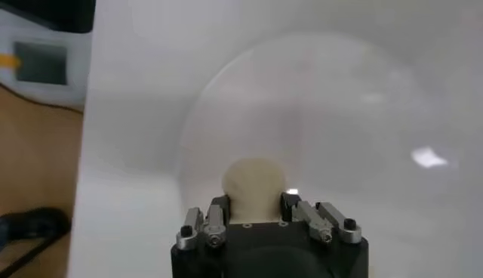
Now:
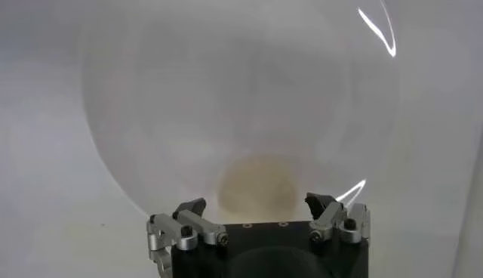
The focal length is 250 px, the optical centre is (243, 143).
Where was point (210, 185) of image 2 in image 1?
hidden
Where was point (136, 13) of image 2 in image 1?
[212, 125]
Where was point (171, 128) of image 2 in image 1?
hidden
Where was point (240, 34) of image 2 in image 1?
[293, 132]
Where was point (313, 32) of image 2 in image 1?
[356, 123]
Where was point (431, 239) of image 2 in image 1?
out of view
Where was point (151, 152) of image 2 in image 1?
hidden
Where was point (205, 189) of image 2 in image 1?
hidden
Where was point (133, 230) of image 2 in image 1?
out of view
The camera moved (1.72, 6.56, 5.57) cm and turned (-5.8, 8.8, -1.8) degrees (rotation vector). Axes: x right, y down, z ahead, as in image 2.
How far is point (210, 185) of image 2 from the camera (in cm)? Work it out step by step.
Match in image 1: hidden, so can't triangulate
Estimated depth ≈ 25.9 cm
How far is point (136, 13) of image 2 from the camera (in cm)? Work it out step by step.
Match in image 1: (212, 125)
Lens distortion: small
Without the rotation = (212, 125) rotated by (5.8, -8.8, 1.8) degrees = (172, 97)
Shift in y = 97 - 13 = 84 px
Pixels from centre = 97 - 143 = -46 px
Depth = (focal length × move down - pixels from centre × move ahead) / shift = (250 × 6.56 - (-46) × 5.57) / 84 = (1640 - (-256.22)) / 84 = 1896.22 / 84 = 22.6 cm
